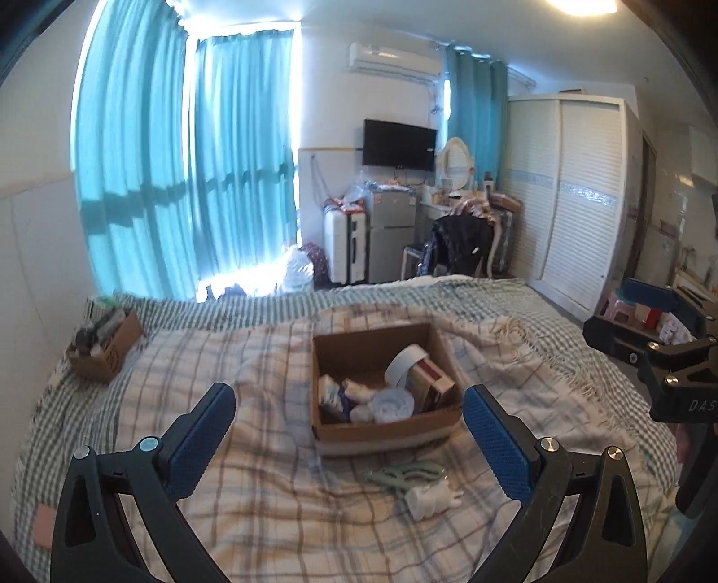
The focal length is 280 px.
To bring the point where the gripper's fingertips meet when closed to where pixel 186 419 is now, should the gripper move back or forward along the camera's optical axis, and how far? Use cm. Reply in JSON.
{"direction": "back", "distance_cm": 5.4}

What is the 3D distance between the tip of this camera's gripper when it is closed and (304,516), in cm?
27.2

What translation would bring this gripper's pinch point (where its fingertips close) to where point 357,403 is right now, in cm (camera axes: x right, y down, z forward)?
(1.6, 12.9, 32.0)

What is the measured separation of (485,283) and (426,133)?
2018 mm

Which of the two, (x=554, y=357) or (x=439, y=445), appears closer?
(x=439, y=445)

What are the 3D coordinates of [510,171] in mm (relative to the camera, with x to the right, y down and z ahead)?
(1789, -1496, 2408)

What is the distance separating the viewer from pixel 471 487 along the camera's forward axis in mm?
308

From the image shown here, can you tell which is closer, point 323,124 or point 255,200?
point 323,124

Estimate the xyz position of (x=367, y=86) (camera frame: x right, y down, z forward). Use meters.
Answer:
(0.172, -1.951, 1.862)

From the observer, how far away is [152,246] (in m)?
1.29

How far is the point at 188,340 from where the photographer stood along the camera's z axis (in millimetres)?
565

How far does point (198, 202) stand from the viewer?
2.02m

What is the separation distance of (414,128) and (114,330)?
8.541 ft

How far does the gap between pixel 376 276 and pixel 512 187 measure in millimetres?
1883

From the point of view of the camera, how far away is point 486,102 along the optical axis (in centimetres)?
205.9

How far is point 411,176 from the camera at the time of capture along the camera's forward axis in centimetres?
236.6

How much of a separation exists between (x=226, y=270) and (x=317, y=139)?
4.791 feet

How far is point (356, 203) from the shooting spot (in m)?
2.18

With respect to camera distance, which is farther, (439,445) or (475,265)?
(475,265)

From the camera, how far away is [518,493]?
57mm

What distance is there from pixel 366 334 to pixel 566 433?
381 mm

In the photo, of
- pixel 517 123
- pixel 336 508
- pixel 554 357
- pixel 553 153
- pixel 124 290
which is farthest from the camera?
pixel 517 123

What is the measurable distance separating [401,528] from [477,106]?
10.829 feet

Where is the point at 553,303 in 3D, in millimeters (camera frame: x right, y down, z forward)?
(2020, -38, 2182)

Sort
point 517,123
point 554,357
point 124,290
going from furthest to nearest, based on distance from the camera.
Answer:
point 517,123, point 124,290, point 554,357

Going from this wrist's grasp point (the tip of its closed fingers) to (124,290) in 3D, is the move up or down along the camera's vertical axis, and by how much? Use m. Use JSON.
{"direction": "up", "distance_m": 0.112}

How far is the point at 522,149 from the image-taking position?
2.15m
